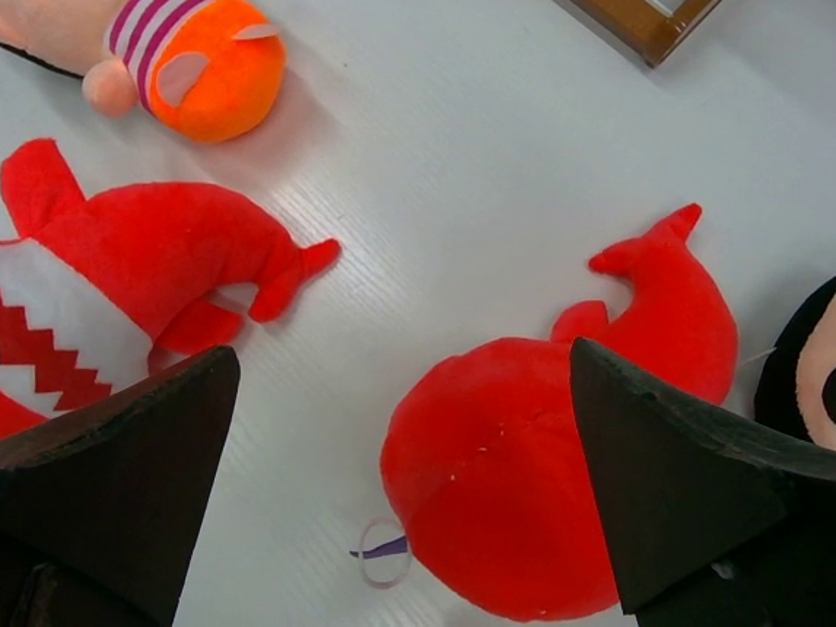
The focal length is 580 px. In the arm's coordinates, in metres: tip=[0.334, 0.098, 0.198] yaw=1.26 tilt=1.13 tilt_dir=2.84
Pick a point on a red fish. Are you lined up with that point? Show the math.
Red fish: pixel (482, 460)
Spot straight below the gripper: (412, 387)
Gap right in the picture ≈ 0.026 m
Gap up in the picture ≈ -0.029 m
Picture right, in the arm's axes = (cos(yaw), sin(yaw)) = (cos(1.26), sin(1.26)) = (0.306, 0.952)
Picture up, in the arm's axes = (-sin(yaw), cos(yaw)) = (-0.952, 0.306)
Move = gap right × picture right + gap up × picture up = 0.026 × (0.306, 0.952) + (-0.029) × (-0.952, 0.306) = (0.036, 0.016) m
Goal = tip + move = (0.334, 0.098) + (0.036, 0.016) = (0.370, 0.114) m
Distance to move = √(0.036² + 0.016²) = 0.039 m
Lined up (within 0.02 m)? 0.039 ≥ 0.02, so no
